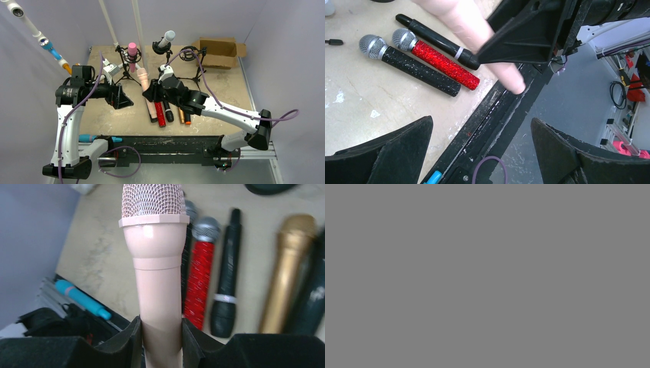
(1) quick check: the black glitter at (413, 67) left or right of the tool tip
Tell me briefly.
Solution: Left!
(2) How much more forward travel do the fingers need to be level with the peach microphone at (478, 34)? Tell me briefly.
Solution: Around 6.7 cm forward.
(3) What's the range from the camera to the black glitter at (413, 67)? Answer in a sentence.
Solution: I'd estimate 37.6 cm.
